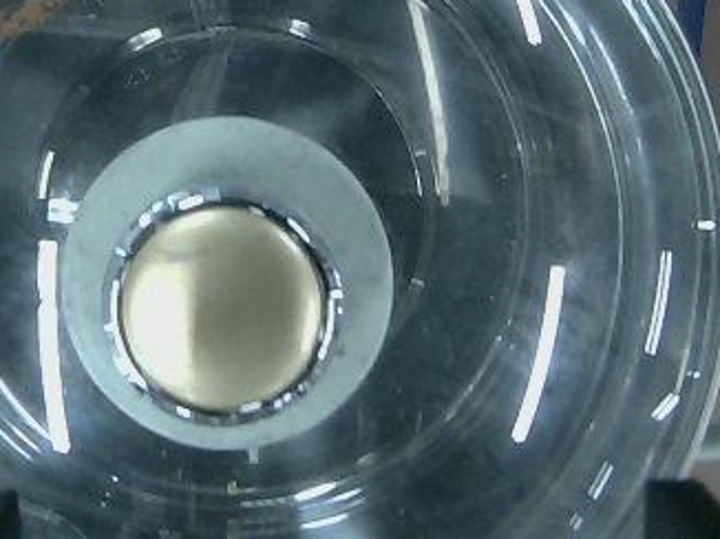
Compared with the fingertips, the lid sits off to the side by 0.6 in to the left.
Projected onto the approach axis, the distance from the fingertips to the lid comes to 1.5 in.
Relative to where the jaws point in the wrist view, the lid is 1.8 in up.
